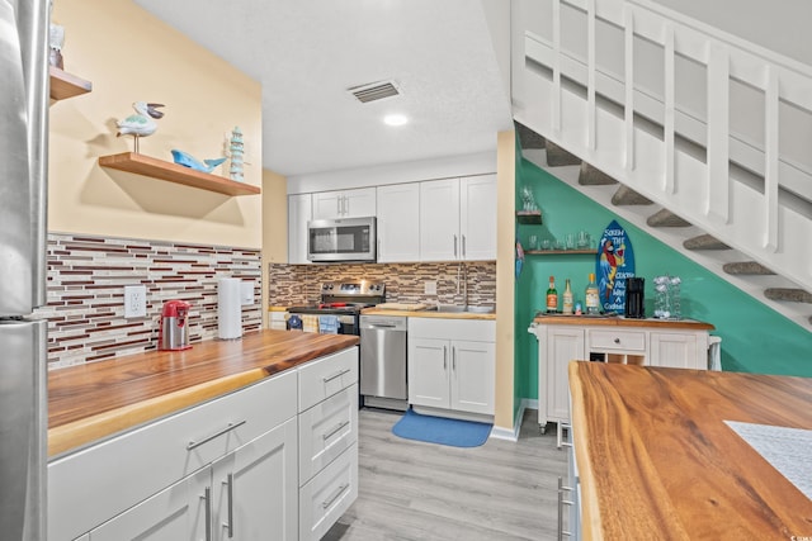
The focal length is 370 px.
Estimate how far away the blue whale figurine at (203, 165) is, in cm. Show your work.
Edges: (170, 151), (225, 161)
Physical size ≈ 23.0 cm
Size in pixels = √((225 − 170)² + (161 − 151)²) = 56 px
Depth = focal length × physical size ÷ size in pixels = 370 × 23.0 ÷ 56 = 152.0 cm
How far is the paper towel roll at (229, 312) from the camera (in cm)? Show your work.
Edges: (229, 276), (230, 339)
Physical size ≈ 29.9 cm
Size in pixels = √((230 − 229)² + (339 − 276)²) = 63 px
Depth = focal length × physical size ÷ size in pixels = 370 × 29.9 ÷ 63 = 175.6 cm
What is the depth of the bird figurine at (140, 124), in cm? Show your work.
Edges: (164, 105), (133, 143)
Physical size ≈ 18.1 cm
Size in pixels = √((164 − 133)² + (143 − 105)²) = 49 px
Depth = focal length × physical size ÷ size in pixels = 370 × 18.1 ÷ 49 = 136.7 cm
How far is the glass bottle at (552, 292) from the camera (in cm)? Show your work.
Edges: (551, 275), (551, 312)
Physical size ≈ 31.5 cm
Size in pixels = 312 − 275 = 37 px
Depth = focal length × physical size ÷ size in pixels = 370 × 31.5 ÷ 37 = 315.0 cm
